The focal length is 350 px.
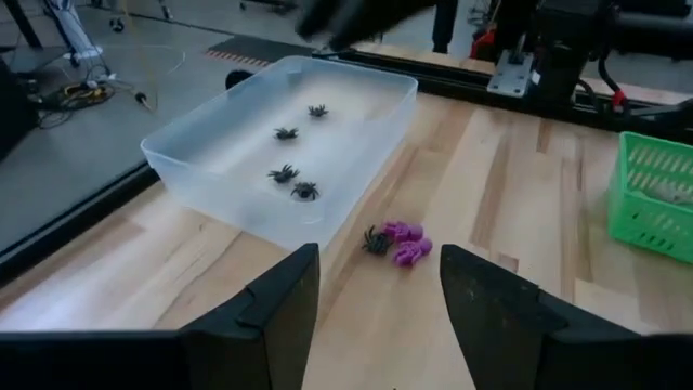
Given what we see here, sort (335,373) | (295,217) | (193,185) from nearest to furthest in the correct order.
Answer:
(335,373)
(295,217)
(193,185)

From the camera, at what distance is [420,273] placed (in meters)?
0.283

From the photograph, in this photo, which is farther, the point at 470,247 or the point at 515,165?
the point at 515,165

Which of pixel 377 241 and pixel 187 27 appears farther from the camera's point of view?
pixel 187 27

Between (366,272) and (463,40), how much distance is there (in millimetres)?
3196

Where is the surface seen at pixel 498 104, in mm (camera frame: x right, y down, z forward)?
(212, -133, 496)

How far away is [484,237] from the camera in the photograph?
1.029 feet

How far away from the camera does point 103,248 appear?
0.301m

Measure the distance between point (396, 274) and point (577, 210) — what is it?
0.655ft

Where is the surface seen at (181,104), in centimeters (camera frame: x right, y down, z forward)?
(-111.6, -62.0, 231.3)

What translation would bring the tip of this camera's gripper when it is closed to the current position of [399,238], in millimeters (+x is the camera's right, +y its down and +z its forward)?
(32, 16, 193)

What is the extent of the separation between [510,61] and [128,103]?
251.3 cm

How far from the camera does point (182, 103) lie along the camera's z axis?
2326 millimetres

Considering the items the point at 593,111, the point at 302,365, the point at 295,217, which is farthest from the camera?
the point at 593,111

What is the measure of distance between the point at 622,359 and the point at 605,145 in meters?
0.482

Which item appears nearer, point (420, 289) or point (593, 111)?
point (420, 289)

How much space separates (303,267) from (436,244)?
0.784 feet

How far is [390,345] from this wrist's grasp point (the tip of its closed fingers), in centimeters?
15.4

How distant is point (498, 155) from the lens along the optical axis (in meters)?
0.410

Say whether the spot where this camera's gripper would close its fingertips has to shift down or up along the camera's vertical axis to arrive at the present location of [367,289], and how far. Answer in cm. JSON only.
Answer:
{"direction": "down", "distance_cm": 5.2}

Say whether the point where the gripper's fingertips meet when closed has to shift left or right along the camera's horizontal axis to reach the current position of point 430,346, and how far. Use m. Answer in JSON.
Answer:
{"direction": "right", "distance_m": 0.045}

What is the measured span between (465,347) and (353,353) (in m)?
0.162

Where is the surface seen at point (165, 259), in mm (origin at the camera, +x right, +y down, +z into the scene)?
(-155, 52, 293)

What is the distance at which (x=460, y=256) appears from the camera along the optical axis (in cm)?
9.5

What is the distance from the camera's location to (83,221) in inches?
12.33

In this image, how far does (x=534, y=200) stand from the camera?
35.1 centimetres

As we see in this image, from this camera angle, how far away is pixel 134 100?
236.8cm
